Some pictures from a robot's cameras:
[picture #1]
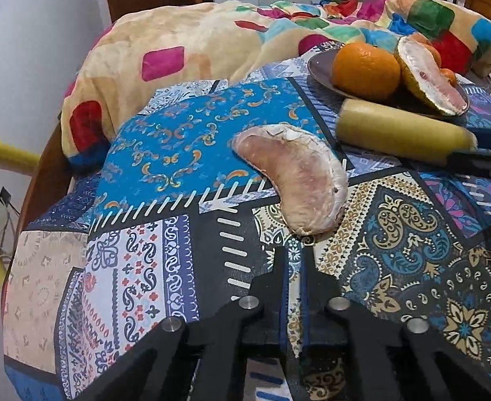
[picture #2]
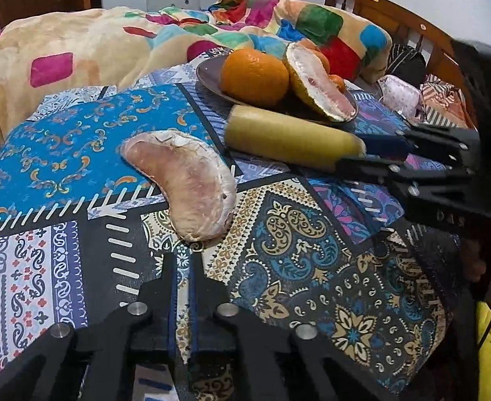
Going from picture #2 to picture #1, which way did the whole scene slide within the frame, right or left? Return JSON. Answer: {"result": "right"}
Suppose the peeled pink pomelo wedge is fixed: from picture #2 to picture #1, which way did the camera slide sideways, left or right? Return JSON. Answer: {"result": "left"}
